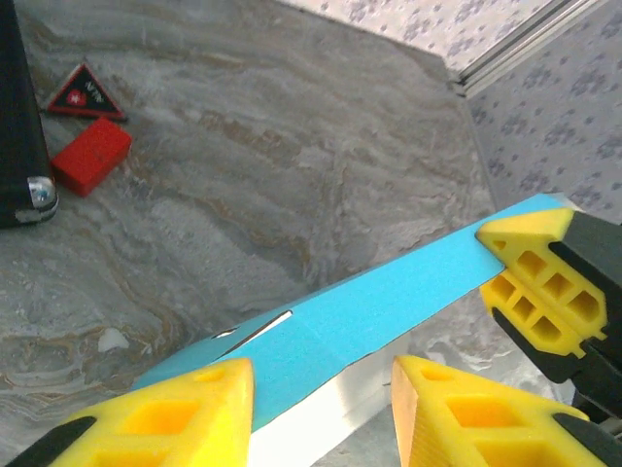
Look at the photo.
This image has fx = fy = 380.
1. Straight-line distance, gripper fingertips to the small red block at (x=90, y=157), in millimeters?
Around 296 mm, I'd say.
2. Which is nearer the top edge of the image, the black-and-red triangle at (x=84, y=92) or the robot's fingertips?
The black-and-red triangle at (x=84, y=92) is closer to the top edge than the robot's fingertips.
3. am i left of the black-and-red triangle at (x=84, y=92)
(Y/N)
N.
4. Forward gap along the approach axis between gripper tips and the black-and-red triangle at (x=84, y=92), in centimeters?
29.0 cm or so.
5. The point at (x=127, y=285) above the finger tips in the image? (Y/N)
Y.
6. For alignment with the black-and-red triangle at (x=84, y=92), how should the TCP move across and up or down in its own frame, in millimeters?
It's 213 mm to the left and 40 mm up.
